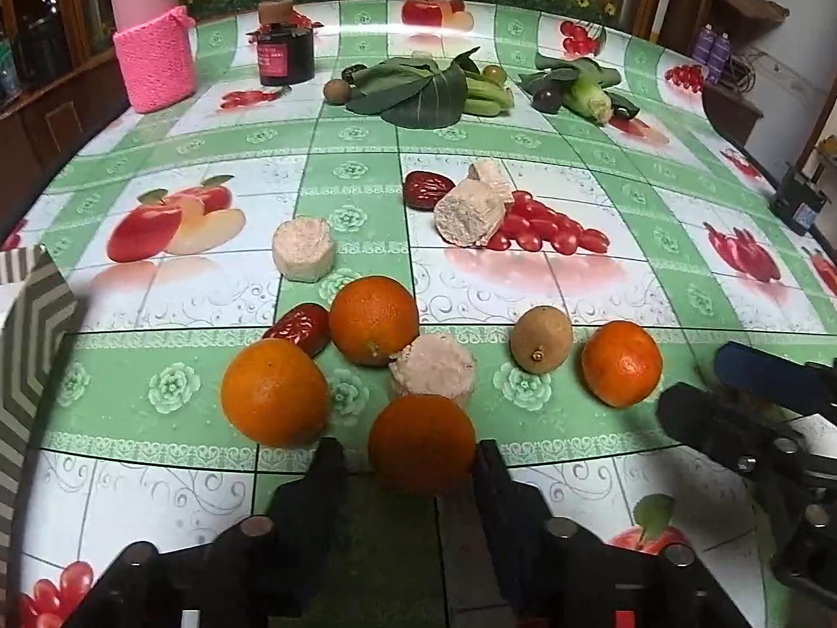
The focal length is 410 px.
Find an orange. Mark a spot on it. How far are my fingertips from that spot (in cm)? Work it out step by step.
Where the fingertips would meet: at (406, 461), depth ≈ 13.1 cm
Orange: at (273, 389), depth ≈ 11.1 cm
Ahead = object depth − fingertip depth = 11.1 − 13.1 = -2.0 cm
Right of the fingertips ≈ -3.7 cm
Down from the fingertips ≈ -2.5 cm
Straight-line distance = √(ahead² + right² + down²) = √((-2.0)² + (-3.7)² + (-2.5)²) = 4.9 cm
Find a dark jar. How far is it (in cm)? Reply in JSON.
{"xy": [284, 47], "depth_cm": 28.6}
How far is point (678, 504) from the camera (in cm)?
12.1
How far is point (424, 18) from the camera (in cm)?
37.7
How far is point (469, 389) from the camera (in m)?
0.132
